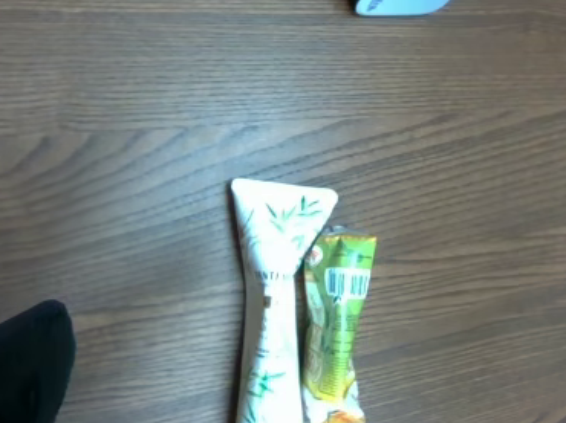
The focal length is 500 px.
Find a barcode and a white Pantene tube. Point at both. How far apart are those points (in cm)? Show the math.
Barcode: pixel (348, 281), depth ≈ 32.9 cm
White Pantene tube: pixel (283, 211), depth ≈ 35.5 cm
Difference across the image ≈ 6.3 cm
Depth difference = 35.5 - 32.9 = 2.6 cm
Total distance = √(difference across the image² + depth difference²) = √(6.3² + 2.6²) = 6.8 cm
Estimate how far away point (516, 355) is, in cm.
45.1
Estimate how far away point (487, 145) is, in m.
0.47
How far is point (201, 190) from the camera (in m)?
0.37
